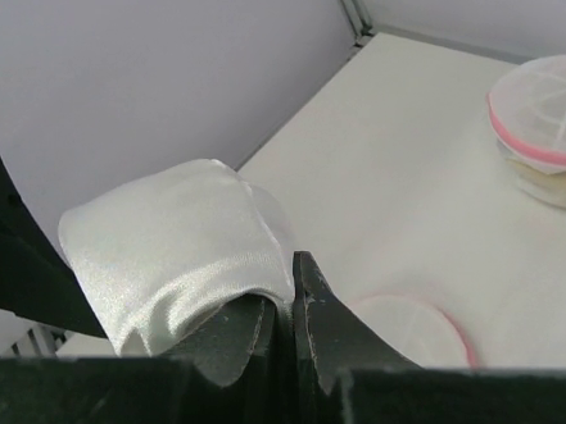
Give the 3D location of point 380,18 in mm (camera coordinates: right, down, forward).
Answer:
(166, -329, 835)

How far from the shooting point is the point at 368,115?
709 mm

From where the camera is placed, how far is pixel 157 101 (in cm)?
73.5

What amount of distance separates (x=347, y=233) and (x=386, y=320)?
0.13 meters

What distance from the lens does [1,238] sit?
245 millimetres

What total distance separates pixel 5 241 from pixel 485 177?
48.4 cm

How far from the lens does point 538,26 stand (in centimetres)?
60.1

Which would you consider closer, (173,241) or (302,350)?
(302,350)

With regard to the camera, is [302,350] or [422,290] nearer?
[302,350]

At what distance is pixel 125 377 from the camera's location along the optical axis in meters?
0.03

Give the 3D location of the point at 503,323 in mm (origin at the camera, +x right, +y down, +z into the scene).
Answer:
(204, 103, 460)

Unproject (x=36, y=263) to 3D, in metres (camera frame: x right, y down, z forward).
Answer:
(-0.118, 0.024, 0.245)

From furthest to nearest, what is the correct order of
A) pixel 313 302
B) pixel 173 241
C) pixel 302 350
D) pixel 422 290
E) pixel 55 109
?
pixel 55 109 > pixel 422 290 > pixel 173 241 > pixel 313 302 > pixel 302 350

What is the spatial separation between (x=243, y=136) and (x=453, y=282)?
462 mm

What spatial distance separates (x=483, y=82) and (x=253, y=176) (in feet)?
1.13

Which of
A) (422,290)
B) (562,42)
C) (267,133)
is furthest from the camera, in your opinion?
(267,133)

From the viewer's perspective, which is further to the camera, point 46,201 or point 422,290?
point 46,201

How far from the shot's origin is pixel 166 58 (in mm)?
715

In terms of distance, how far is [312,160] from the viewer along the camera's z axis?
0.71 m

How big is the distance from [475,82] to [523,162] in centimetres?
23.7

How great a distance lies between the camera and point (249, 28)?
0.77 meters

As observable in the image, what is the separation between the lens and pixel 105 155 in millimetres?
726

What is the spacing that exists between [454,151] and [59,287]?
488 millimetres
